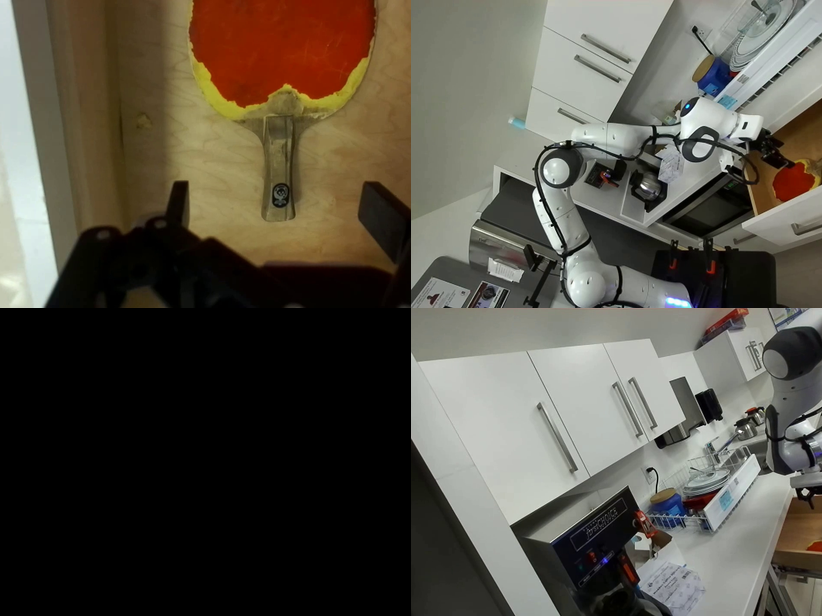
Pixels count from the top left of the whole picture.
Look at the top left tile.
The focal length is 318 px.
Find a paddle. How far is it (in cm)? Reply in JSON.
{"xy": [280, 103], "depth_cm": 26.8}
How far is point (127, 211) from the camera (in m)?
0.32
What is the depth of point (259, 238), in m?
0.34
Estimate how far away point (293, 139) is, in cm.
28.5
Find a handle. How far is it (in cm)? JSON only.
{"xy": [278, 169], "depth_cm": 28.7}
